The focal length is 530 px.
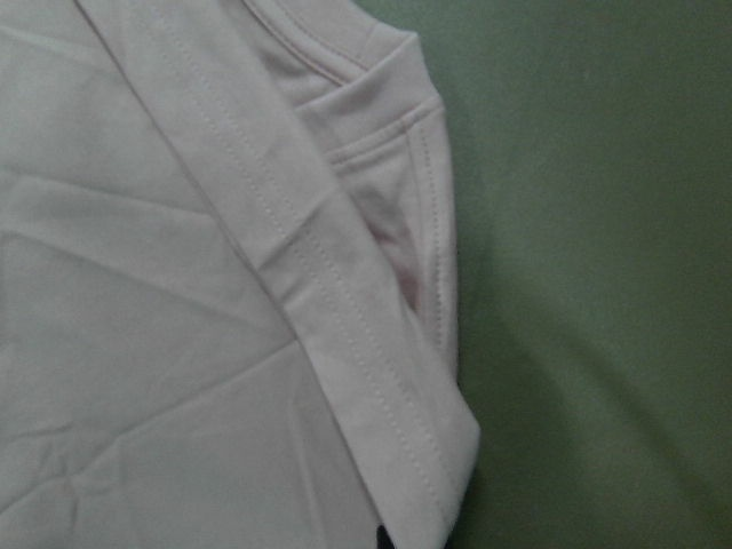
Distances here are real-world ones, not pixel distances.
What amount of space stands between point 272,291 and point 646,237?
114 mm

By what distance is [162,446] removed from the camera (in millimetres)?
166

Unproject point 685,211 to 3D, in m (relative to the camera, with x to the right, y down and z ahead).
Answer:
(0.095, -0.018, 0.158)

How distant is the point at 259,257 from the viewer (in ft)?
0.533

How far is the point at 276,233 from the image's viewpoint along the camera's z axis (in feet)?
0.524

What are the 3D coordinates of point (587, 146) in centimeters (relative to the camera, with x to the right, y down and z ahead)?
(6.6, -3.8, 15.9)

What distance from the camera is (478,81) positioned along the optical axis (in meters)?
0.161

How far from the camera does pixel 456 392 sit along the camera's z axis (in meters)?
0.149

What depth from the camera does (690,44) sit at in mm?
160

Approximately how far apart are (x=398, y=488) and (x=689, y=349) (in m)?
0.094

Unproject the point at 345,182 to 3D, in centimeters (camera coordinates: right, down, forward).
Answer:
(-0.7, -2.8, 16.1)

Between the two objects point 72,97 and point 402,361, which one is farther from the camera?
point 72,97

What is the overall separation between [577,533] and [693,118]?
5.04 inches

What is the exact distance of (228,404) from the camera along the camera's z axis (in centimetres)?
16.4

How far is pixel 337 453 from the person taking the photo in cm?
15.8

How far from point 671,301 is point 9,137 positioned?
0.215 meters

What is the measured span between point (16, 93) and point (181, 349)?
10.2 cm

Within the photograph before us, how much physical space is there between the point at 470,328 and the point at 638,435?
58 millimetres

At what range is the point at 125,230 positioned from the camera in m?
0.172
